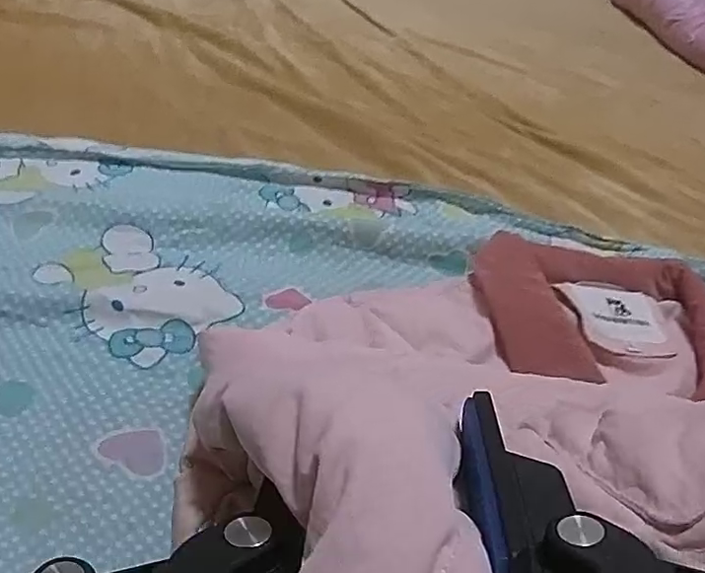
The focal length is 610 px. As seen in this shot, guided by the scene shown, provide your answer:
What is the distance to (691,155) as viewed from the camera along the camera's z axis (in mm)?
763

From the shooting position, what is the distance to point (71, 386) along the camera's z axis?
29.9 cm

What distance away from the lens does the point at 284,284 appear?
1.276ft

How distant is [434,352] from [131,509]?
182mm

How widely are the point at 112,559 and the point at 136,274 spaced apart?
0.179 m

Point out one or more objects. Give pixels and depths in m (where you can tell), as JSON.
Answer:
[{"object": "tan bedspread", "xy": [261, 37], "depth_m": 0.648}, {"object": "pink padded jacket", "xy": [616, 422]}]

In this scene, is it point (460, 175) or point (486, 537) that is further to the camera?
point (460, 175)

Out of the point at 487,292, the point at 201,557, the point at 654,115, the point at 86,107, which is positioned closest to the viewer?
the point at 201,557

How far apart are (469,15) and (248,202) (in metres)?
0.693

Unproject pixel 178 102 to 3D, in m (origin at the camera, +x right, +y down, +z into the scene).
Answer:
(-0.159, -0.164, 0.515)

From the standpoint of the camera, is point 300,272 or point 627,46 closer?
point 300,272

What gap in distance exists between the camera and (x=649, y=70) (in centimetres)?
104.2

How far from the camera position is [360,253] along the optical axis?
1.390 ft

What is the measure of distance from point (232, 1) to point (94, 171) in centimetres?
42.1

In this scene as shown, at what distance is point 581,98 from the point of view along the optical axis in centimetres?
77.8

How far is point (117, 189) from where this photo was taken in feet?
1.360

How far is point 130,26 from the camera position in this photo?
0.610 metres

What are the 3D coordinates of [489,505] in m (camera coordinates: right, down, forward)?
(0.020, 0.033, 0.086)
